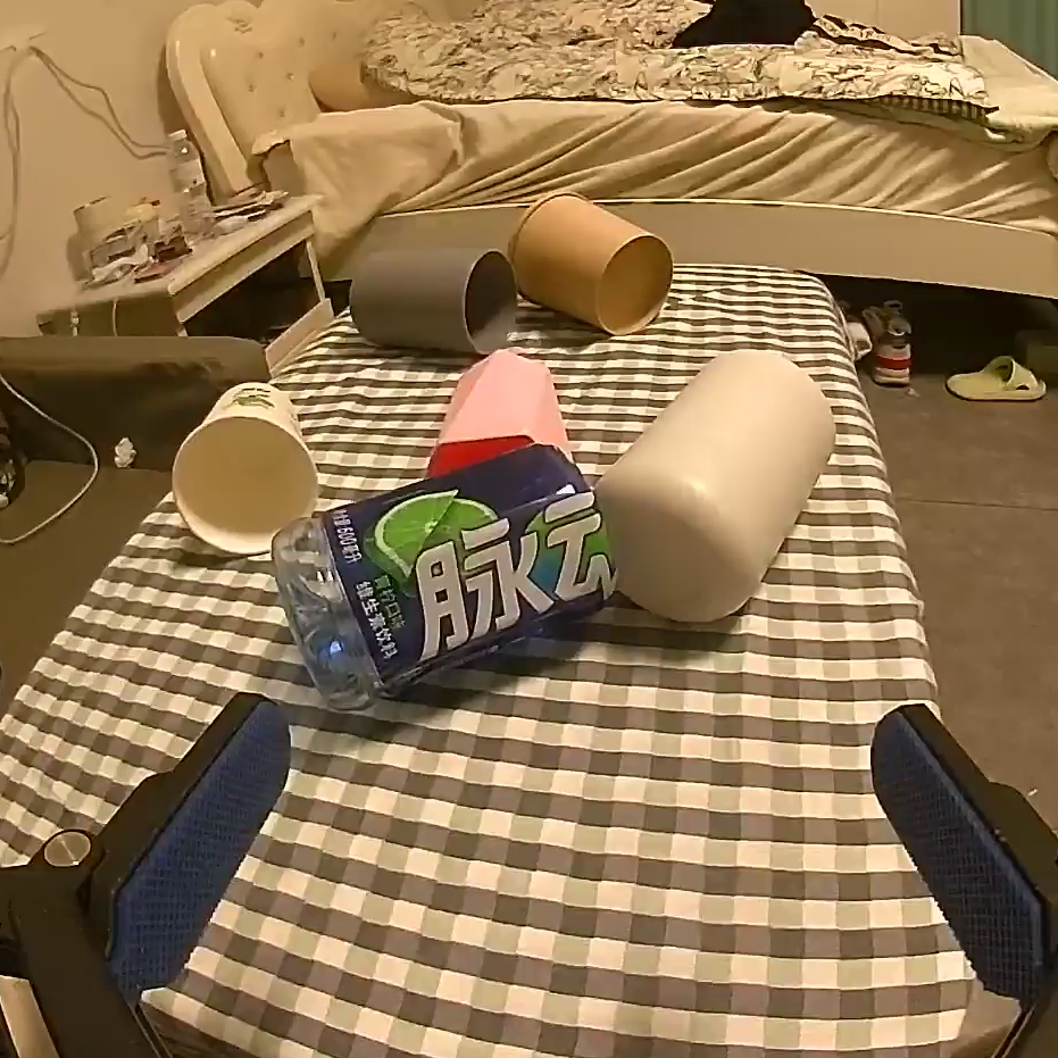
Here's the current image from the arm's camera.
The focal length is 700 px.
Q1. Looking from the camera, on which side of the white paper cup at 244,482 would you fail to find the grey cup at 432,297, left or right?
A1. left

Q2. After a horizontal flip of the picture, would the grey cup at 432,297 sit further to the right or left than the brown cup at 591,263?
A2. right

Q3. If the image were rotated 180 degrees, which side of the pink faceted cup at 500,414 would the cream cup at 716,499 be on, left or right?
A3. left

Q4. If the white paper cup at 244,482 shifted slightly right in the frame, would the horizontal distance between the white paper cup at 244,482 and the cream cup at 716,499 shrink?
A4. yes

